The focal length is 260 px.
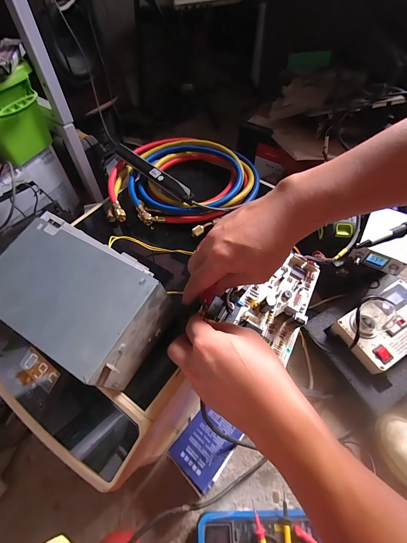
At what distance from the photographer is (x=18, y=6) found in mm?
502

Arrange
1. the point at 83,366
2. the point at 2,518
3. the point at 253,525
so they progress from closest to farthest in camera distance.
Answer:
the point at 83,366 < the point at 253,525 < the point at 2,518

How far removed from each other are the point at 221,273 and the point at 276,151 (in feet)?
2.415

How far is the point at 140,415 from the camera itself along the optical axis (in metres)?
0.274

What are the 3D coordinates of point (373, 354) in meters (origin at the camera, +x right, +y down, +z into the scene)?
(0.335, 0.163, 0.512)

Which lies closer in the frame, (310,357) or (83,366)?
(83,366)

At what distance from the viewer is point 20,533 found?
0.456 meters

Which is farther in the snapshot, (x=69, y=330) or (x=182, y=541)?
(x=182, y=541)

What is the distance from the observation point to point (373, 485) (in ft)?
0.651

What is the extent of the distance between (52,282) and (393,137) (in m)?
0.334

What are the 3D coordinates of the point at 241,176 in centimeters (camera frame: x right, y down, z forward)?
(6.6, -16.7, 45.6)

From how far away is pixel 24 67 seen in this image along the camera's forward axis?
54.5 centimetres

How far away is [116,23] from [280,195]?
128.9cm

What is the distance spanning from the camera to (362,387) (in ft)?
1.662

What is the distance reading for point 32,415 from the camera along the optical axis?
31.0 centimetres

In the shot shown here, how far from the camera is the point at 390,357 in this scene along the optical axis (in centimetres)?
50.8

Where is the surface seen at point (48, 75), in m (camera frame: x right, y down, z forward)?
(-0.360, -0.455, 0.602)

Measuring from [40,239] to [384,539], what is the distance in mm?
385

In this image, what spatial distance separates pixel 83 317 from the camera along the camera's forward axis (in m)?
0.240

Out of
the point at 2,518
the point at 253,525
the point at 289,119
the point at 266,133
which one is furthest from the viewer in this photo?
the point at 266,133

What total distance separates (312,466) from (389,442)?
411mm
